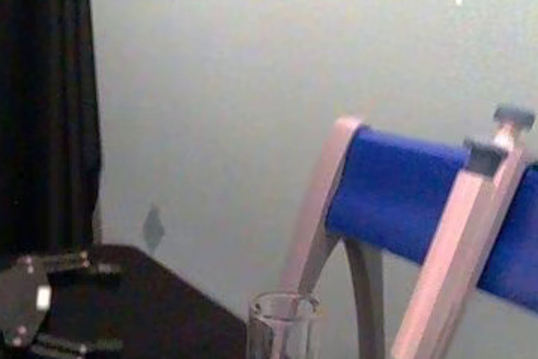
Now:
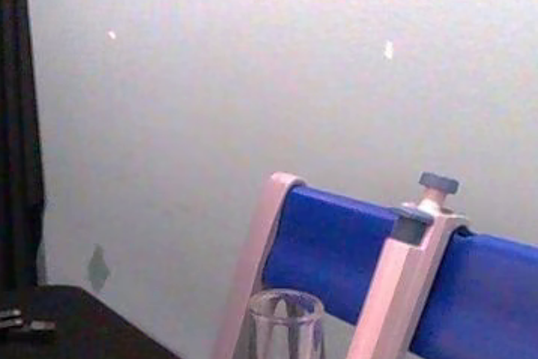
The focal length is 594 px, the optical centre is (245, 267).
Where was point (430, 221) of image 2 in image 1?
[504, 154]
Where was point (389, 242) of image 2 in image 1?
[462, 175]
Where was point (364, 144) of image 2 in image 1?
[430, 92]
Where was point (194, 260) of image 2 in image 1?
[251, 216]
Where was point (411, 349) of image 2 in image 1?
[479, 284]
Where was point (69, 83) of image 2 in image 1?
[128, 42]
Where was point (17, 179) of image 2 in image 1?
[76, 139]
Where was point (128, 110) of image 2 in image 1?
[187, 67]
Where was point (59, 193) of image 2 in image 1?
[117, 153]
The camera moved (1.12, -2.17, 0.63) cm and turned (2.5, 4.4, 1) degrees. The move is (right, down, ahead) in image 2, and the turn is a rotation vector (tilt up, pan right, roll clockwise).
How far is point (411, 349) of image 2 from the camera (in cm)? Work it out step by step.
Match in image 1: (479, 284)
Lens distortion: small
With the camera's turn undone = (479, 284) rotated by (-2.5, -4.4, -1) degrees = (429, 306)
Disparity in y = 306 − 349 = -43 px
Pixels from centre = 306 − 267 = 39 px
Depth = (focal length × move down − pixels from centre × move ahead) / disparity = (594 × (-2.17) − 39 × 0.63) / (-43) = (-1288.98 − 24.57) / (-43) = -1313.55 / (-43) = 30.5 cm
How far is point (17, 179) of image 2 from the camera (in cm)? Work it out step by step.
Match in image 1: (76, 139)
Lens distortion: small
With the camera's turn undone = (76, 139) rotated by (-2.5, -4.4, -1) degrees = (25, 166)
Disparity in y = 166 − 179 = -13 px
Pixels from centre = 166 − 267 = -101 px
Depth = (focal length × move down − pixels from centre × move ahead) / disparity = (594 × (-2.17) − (-101) × 0.63) / (-13) = (-1288.98 − (-63.63)) / (-13) = -1225.35 / (-13) = 94.3 cm
